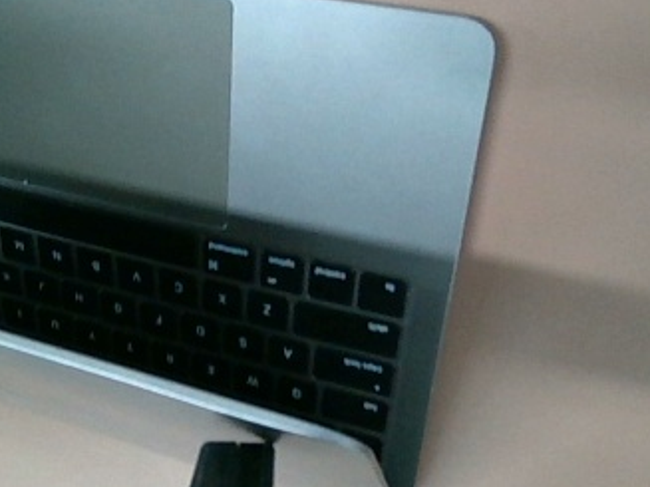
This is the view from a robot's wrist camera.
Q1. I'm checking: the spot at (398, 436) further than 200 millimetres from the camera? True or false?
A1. True

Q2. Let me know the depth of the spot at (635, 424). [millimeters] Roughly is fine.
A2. ~278 millimetres

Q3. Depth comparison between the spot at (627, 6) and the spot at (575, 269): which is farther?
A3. The spot at (575, 269)

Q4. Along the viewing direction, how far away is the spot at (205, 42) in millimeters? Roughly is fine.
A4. ~251 millimetres

